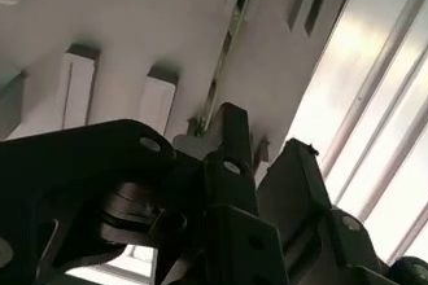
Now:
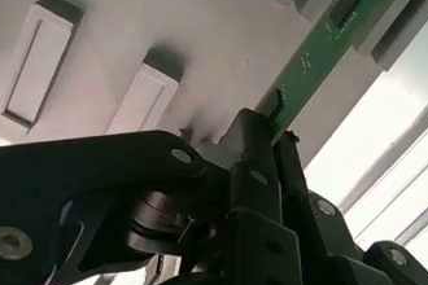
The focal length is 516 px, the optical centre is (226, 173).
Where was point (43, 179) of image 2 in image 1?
on the gripper
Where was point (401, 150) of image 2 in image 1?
[362, 101]
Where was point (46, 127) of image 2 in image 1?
hidden
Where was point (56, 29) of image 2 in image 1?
[83, 66]
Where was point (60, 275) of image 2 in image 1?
on the gripper
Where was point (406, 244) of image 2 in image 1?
[391, 177]
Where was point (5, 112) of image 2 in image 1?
hidden
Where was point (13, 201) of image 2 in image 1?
on the gripper
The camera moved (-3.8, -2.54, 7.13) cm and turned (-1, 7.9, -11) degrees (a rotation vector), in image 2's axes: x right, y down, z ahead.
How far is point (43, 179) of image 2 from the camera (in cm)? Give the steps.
Same point in image 1: it moves with the camera, so can't triangulate
Estimated depth ~ 9.0 cm
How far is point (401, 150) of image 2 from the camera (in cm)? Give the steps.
Same point in image 1: (362, 101)
Lens distortion: small
Corrected for the turn = (362, 101) rotated by (1, -7.9, 11) degrees = (300, 114)
Parallax in x = 300 - 401 = -101 px
Pixels from centre = 300 - 226 = 74 px
Depth = (focal length * move right - pixels from centre * move ahead) / parallax = (516 * (-3.8) - 74 * 7.13) / (-101) = (-1960.8 - 527.62) / (-101) = -2488.42 / (-101) = 24.6 cm
